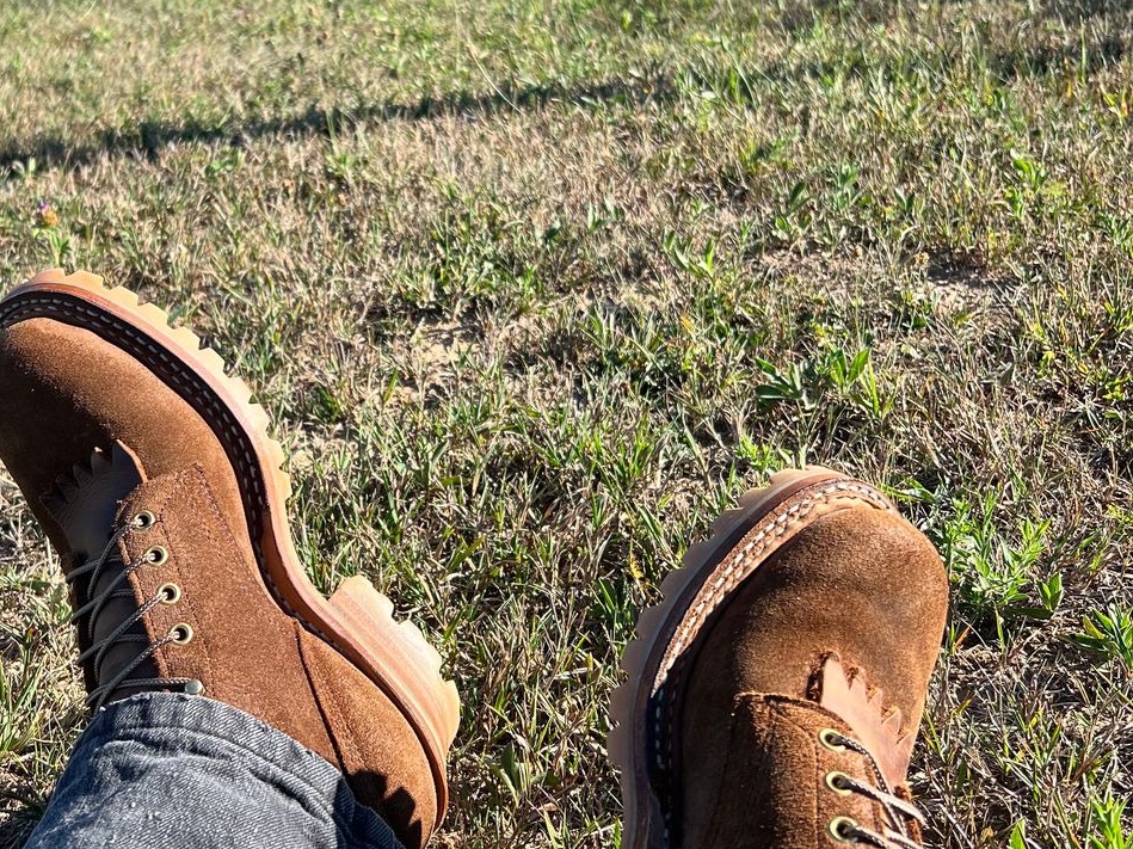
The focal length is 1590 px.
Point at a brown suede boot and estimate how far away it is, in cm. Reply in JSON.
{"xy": [197, 542], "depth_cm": 64.7}
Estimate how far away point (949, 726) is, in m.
0.640
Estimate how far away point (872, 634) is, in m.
0.597
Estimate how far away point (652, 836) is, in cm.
54.1
